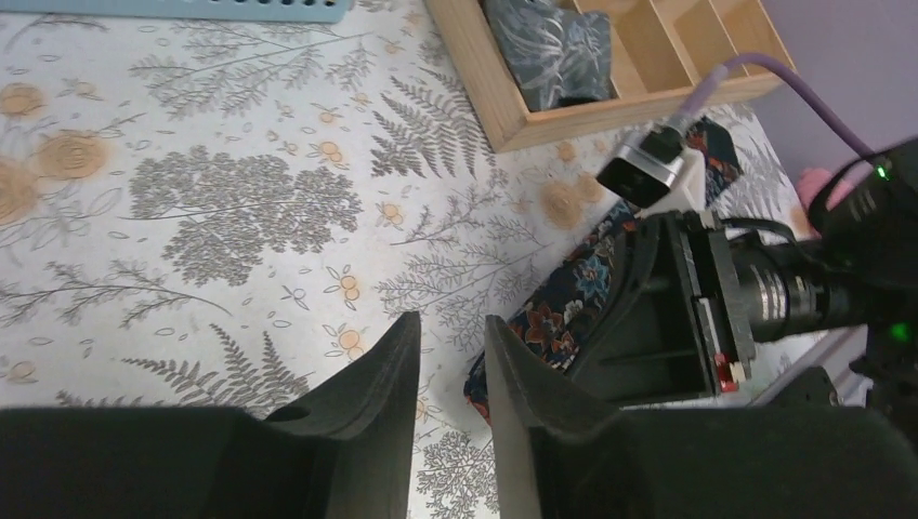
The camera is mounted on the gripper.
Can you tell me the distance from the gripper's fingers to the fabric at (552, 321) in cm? Estimated at 18.2 centimetres.
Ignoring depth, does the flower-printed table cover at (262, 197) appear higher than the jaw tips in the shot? Yes.
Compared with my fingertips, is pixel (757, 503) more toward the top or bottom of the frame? Pixel (757, 503) is nearer the bottom of the frame than the fingertips.
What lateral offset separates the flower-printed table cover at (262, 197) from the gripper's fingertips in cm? About 12.3 centimetres to the left.
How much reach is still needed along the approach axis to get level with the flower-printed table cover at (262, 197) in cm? Roughly 13.8 centimetres.
